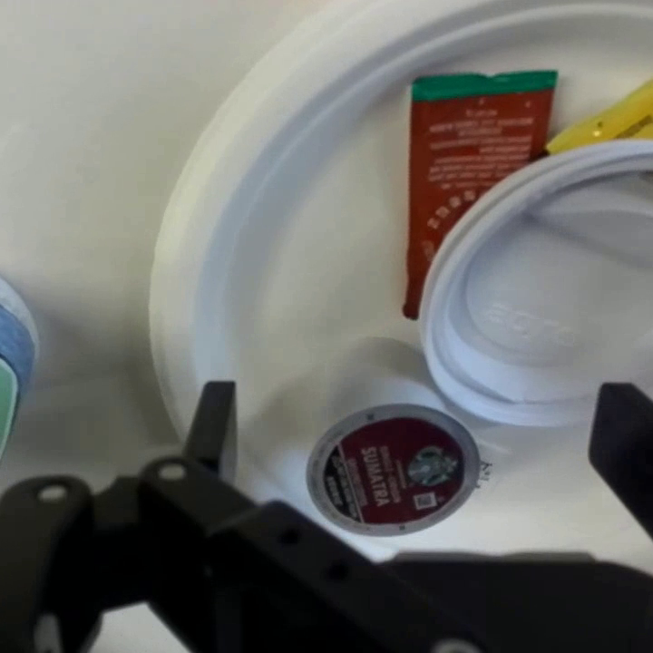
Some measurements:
Which is narrower when measured in real life, the coffee capsule or the small white bowl at pixel (573, 299)? -> coffee capsule
Which way must the coffee capsule move to reach the small white bowl at pixel (573, 299), left or right? -> right
Against the red packet at pixel (473, 154), is the small white bowl at pixel (573, 299) positioned right or left in this shot? -> right
For the yellow packet at pixel (637, 118) to end up horizontally centred in the image, which way sideways does it need to move? -> left
Horizontal direction for moving the yellow packet at pixel (637, 118) to the white plate at pixel (192, 263)? (left/right) -> left
What vertical direction in the picture is the yellow packet at pixel (637, 118) from the coffee capsule, up or down? -> up
To drag the white plate at pixel (192, 263) across to the yellow packet at pixel (637, 118), does it go up or down in the image? -> up
